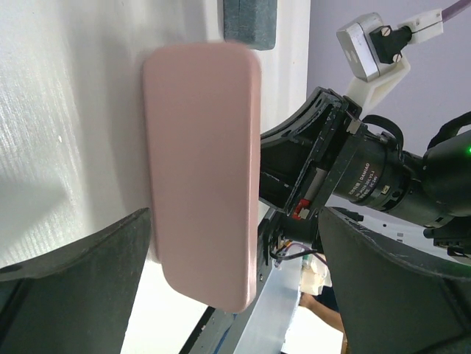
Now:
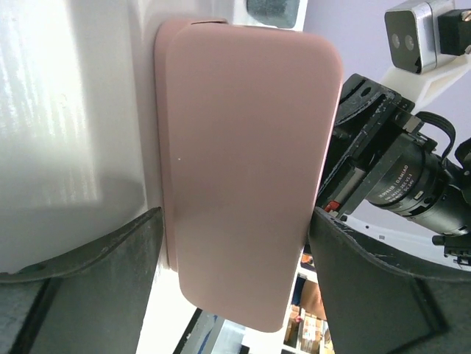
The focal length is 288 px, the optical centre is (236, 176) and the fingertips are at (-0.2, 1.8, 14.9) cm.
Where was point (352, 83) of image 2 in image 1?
[313, 96]
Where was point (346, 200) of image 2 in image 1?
[314, 197]
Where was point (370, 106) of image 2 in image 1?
[321, 115]
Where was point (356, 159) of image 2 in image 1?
[319, 162]
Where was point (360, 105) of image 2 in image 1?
[313, 115]
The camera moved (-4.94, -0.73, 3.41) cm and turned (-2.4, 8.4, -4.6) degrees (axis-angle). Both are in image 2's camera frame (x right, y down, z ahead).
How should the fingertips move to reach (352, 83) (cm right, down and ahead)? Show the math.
In image 1: (313, 96)
Lens distortion: small
Corrected for the turn = (313, 96) rotated by (2.4, -8.4, 4.6) degrees = (276, 90)
Parallax in x = 276 − 352 = -76 px
Pixels from centre = 276 − 236 = 40 px
Depth = (focal length × move right − pixels from centre × move ahead) / parallax = (288 × (-4.94) − 40 × 3.41) / (-76) = (-1422.72 − 136.4) / (-76) = -1559.12 / (-76) = 20.5 cm
Right of the camera = (x − centre x) × depth / focal length = (352 − 236) × 20.5 / 288 = 8.3 cm
Down from the camera = (y − centre y) × depth / focal length = (83 − 176) × 20.5 / 288 = -6.6 cm
From the fingertips = (right, down, depth) − fingertips = (8.3, -6.6, 20.5) − (-0.2, 1.8, 14.9) = (8.5, -8.4, 5.6) cm
If I closed now, would that point be between the fingertips? no
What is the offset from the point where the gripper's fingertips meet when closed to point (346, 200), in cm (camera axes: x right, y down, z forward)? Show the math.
In image 1: (314, 197)
Lens distortion: small
Corrected for the turn = (314, 197) rotated by (2.4, -8.4, 4.6) degrees = (269, 189)
Parallax in x = 269 − 346 = -77 px
Pixels from centre = 269 − 236 = 33 px
Depth = (focal length × move right − pixels from centre × move ahead) / parallax = (288 × (-4.94) − 33 × 3.41) / (-77) = (-1422.72 − 112.53) / (-77) = -1535.25 / (-77) = 19.9 cm
Right of the camera = (x − centre x) × depth / focal length = (346 − 236) × 19.9 / 288 = 7.6 cm
Down from the camera = (y − centre y) × depth / focal length = (200 − 176) × 19.9 / 288 = 1.7 cm
From the fingertips = (right, down, depth) − fingertips = (7.6, 1.7, 19.9) − (-0.2, 1.8, 14.9) = (7.8, -0.1, 5.0) cm
If I closed now, would that point be between the fingertips? no
